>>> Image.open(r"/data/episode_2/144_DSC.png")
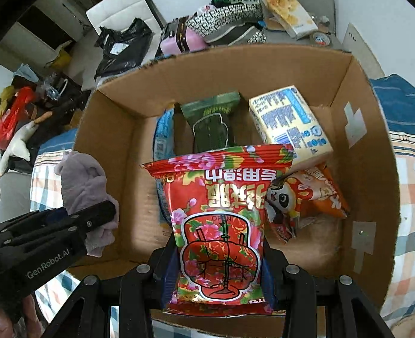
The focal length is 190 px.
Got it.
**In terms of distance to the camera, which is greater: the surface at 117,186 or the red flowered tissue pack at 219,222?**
the surface at 117,186

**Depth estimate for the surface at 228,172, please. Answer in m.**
0.092 meters

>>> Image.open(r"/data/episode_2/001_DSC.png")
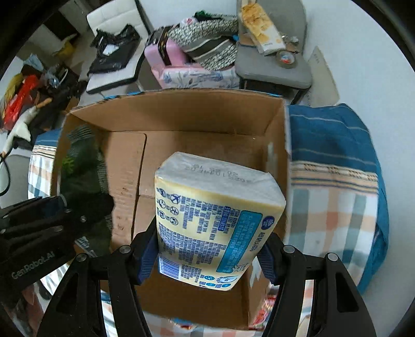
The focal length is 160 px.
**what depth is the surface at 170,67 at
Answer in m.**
0.737 meters

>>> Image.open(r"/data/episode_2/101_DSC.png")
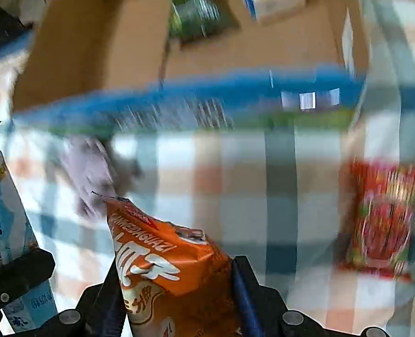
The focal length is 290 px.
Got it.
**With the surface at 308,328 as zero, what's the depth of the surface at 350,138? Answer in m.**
0.211 meters

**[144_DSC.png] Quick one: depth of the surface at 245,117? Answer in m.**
0.225 meters

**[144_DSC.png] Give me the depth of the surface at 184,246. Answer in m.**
0.095 meters

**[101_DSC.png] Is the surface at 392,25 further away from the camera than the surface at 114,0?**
no

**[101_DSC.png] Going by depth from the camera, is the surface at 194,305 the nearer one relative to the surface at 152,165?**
yes

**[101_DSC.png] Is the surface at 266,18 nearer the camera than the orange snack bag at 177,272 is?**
no

